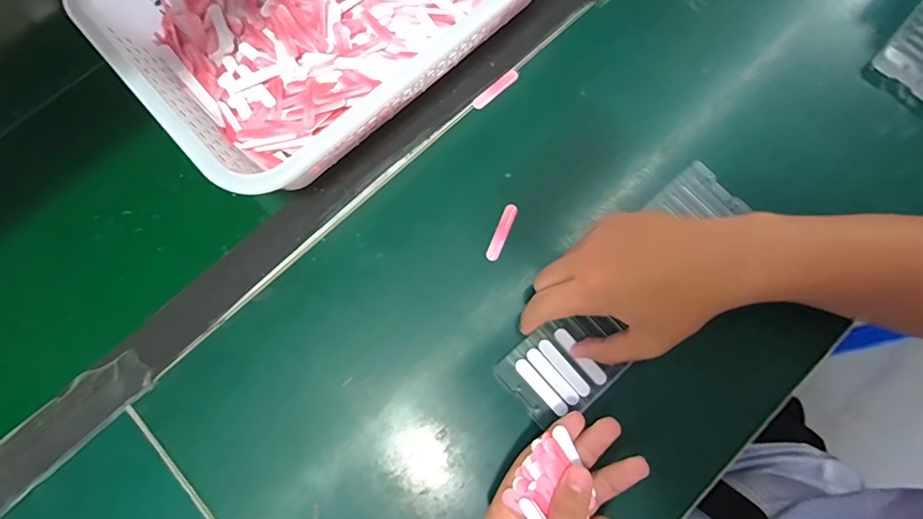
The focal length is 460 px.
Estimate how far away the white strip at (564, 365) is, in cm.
35.3
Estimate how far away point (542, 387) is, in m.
0.348
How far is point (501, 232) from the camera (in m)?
0.386
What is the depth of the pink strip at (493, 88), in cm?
41.6
